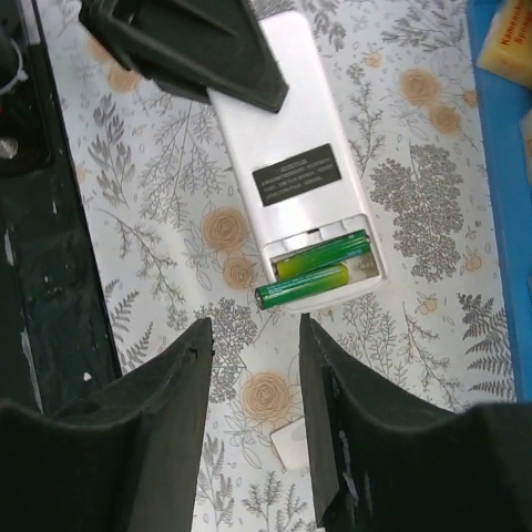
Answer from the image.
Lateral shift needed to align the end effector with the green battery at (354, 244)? Right by 4.3 centimetres.
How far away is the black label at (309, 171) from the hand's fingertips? 8.0 centimetres.
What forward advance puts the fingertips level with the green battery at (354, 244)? 5.2 centimetres.
